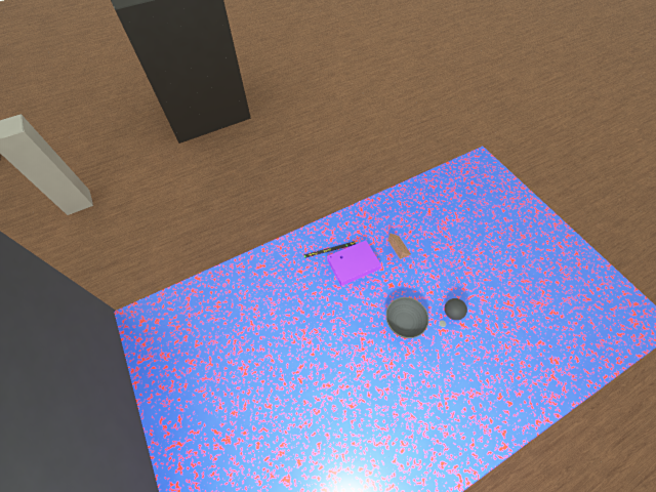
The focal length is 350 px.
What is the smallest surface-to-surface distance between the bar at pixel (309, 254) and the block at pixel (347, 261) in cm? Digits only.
1.4
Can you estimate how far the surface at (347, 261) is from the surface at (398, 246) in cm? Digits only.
17.5
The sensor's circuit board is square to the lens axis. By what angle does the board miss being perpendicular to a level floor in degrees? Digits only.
59
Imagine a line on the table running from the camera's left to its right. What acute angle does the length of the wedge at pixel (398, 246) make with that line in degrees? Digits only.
65
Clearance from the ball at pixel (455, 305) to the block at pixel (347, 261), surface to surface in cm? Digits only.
23.0
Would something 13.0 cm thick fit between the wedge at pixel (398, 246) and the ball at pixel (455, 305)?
yes
